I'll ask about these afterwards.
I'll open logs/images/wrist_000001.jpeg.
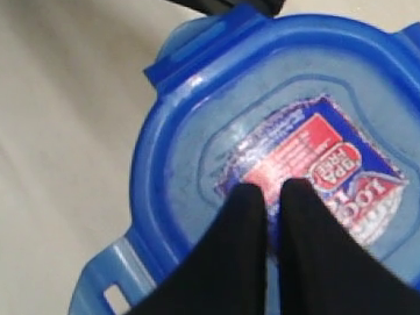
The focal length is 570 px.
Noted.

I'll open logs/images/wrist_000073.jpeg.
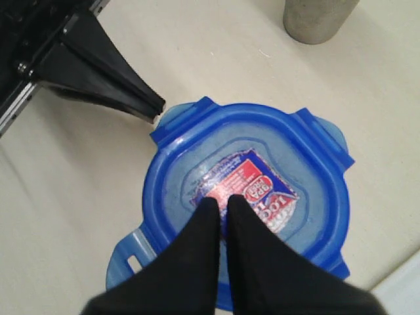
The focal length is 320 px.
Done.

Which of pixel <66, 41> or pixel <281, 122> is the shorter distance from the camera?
Pixel <281, 122>
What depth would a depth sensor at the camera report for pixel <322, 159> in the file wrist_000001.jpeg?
Around 13.5 cm
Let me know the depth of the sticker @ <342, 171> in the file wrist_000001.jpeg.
Around 13.4 cm
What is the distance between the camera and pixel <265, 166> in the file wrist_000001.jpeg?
Around 13.6 cm
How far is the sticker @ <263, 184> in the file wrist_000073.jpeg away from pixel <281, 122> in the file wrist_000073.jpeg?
Around 2.9 cm
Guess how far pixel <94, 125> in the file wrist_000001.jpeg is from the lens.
Around 32.4 cm
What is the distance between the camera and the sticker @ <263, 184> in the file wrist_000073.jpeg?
Around 13.5 cm
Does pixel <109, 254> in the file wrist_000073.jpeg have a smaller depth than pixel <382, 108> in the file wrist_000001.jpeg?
No
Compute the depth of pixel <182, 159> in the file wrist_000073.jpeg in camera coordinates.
Around 14.0 cm
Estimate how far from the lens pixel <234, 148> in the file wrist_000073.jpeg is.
Around 14.1 cm
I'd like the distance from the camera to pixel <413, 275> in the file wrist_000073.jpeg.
Around 28.6 cm
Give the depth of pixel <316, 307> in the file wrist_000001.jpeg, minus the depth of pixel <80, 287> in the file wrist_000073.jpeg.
-21.9 cm
